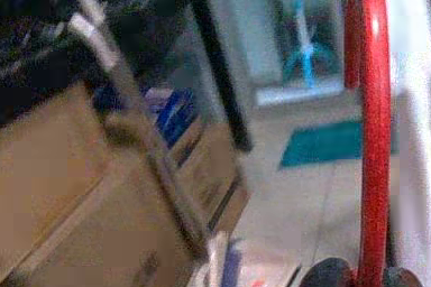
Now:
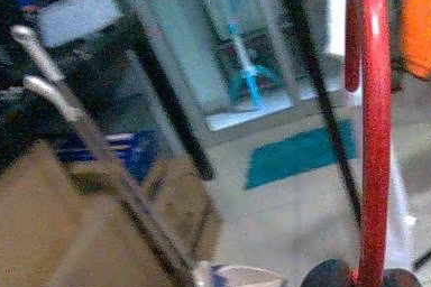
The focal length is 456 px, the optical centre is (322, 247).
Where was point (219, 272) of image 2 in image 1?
[234, 247]
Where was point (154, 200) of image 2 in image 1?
[182, 163]
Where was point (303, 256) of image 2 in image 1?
[323, 245]
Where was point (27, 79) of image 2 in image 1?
[71, 16]
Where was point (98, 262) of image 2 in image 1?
[113, 215]
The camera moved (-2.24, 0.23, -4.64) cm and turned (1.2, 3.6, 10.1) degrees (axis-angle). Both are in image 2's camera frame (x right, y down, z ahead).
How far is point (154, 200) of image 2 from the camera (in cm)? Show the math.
Match in image 1: (182, 163)
Lens distortion: small
With the camera's turn undone = (182, 163) rotated by (-1.2, -3.6, -10.1) degrees = (139, 200)
Disparity in x = 139 - 154 = -15 px
Pixels from centre = 139 - 322 = -183 px
Depth = (focal length * move right - pixels from centre * move ahead) / disparity = (456 * (-2.24) - (-183) * (-4.64)) / (-15) = (-1021.44 - 849.12) / (-15) = -1870.56 / (-15) = 124.7 cm
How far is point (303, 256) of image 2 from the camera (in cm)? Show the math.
Match in image 1: (323, 245)
Lens distortion: small
With the camera's turn undone = (323, 245) rotated by (-1.2, -3.6, -10.1) degrees = (295, 257)
Disparity in x = 295 - 303 = -8 px, too small to triangulate
Depth: about 132.2 cm
